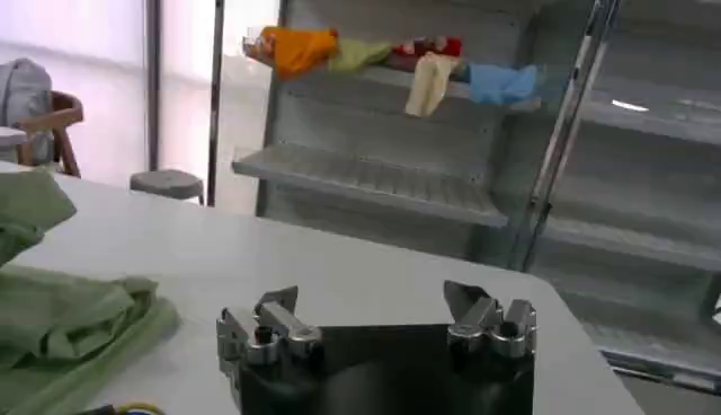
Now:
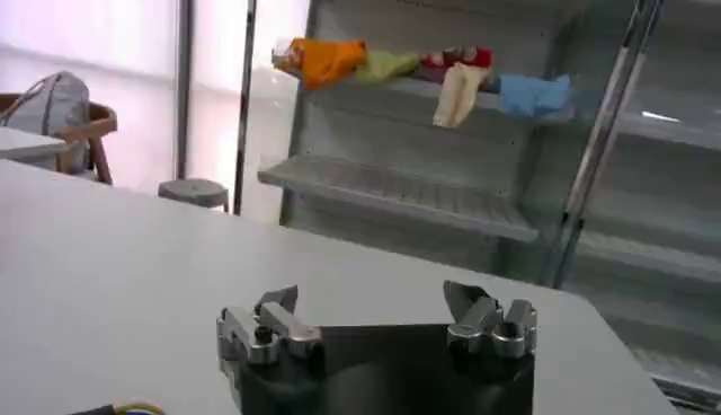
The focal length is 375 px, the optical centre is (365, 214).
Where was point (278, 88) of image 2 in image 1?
[252, 78]
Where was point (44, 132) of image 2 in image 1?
[3, 123]
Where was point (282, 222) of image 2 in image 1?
[258, 213]
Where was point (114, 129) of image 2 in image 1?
[80, 119]
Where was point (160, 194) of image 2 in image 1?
[132, 187]
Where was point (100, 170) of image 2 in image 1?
[67, 162]
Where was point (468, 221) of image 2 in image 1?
[441, 208]
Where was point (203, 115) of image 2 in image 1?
[174, 105]
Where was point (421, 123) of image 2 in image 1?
[394, 112]
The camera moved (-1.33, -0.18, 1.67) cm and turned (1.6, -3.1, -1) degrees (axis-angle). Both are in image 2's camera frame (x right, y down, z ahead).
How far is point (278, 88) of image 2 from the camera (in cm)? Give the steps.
Same point in image 1: (252, 78)
Lens distortion: small
With the camera's turn undone = (252, 78) rotated by (-1.6, 3.1, 1) degrees = (277, 90)
Shift in y = 90 − 88 = 2 px, too small to triangulate
Depth by eye ≈ 169.3 cm
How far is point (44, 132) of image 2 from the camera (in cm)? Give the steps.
Same point in image 1: (3, 123)
Lens distortion: small
With the camera's turn undone = (3, 123) rotated by (-1.6, 3.1, 1) degrees = (44, 132)
Shift in x = 44 − 44 = 0 px, too small to triangulate
Depth by eye ≈ 149.1 cm
